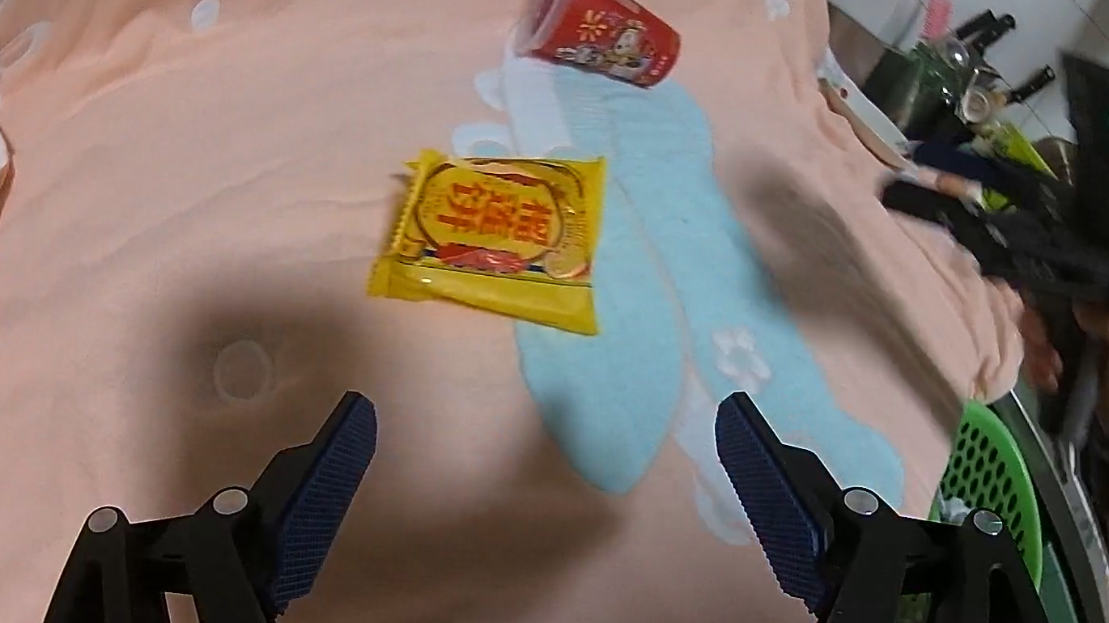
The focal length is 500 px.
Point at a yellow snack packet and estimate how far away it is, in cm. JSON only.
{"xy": [490, 234], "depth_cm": 19.1}
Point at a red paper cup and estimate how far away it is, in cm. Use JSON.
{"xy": [584, 22], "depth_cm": 32.6}
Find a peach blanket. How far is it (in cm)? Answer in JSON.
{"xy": [211, 51], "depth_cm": 24.6}
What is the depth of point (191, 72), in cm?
23.3
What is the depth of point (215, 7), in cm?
24.2
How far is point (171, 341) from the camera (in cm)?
14.8
